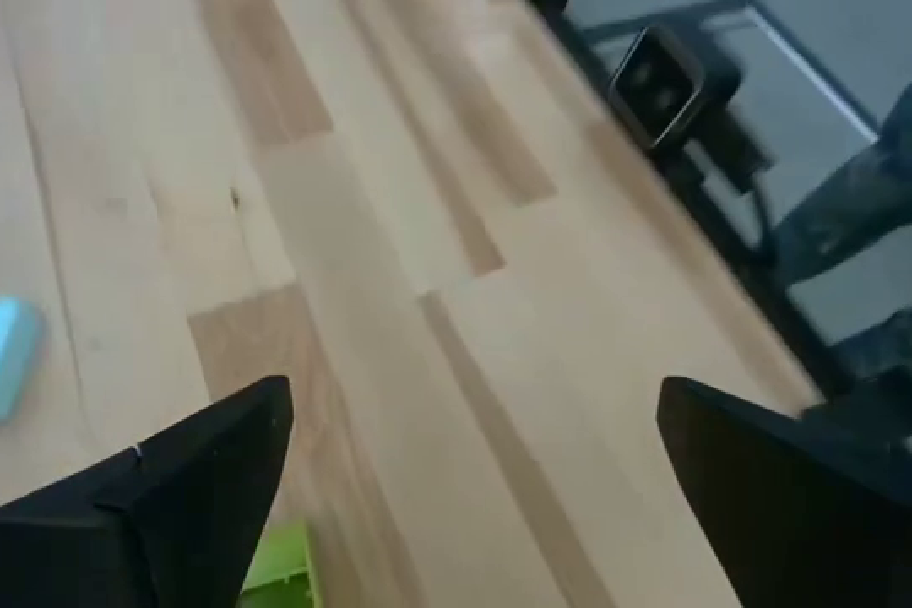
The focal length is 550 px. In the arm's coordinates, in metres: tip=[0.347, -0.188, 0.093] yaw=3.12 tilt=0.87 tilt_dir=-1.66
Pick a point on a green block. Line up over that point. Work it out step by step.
Green block: pixel (282, 583)
Spot straight below the gripper: (444, 500)
Offset right in the image ~ -0.050 m
Offset up in the image ~ -0.028 m
Image right, in the arm's axes = (cos(yaw), sin(yaw)) = (cos(3.12), sin(3.12)) = (-1.000, 0.022)
Image up, in the arm's axes = (-sin(yaw), cos(yaw)) = (-0.022, -1.000)
Move = offset right * image right + offset up * image up = -0.050 * (-1.000, 0.022) + (-0.028) * (-0.022, -1.000) = (0.051, 0.027) m
Target = tip + move = (0.347, -0.188) + (0.051, 0.027) = (0.398, -0.161) m
Length of the move = sqrt(0.051**2 + 0.027**2) = 0.058 m
Lined up already (within 0.02 m)? 0.058 >= 0.02, so no
